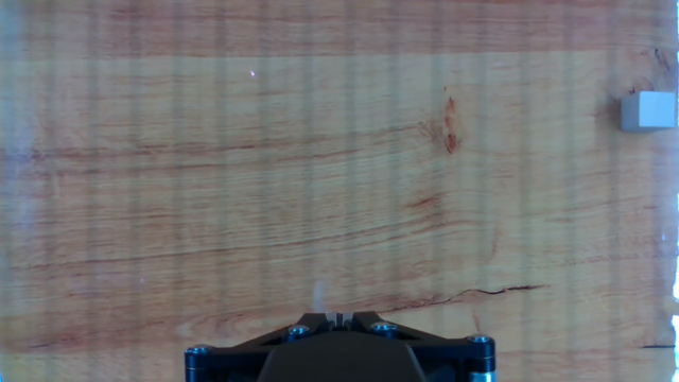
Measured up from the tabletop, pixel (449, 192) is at 0.0 centimeters.
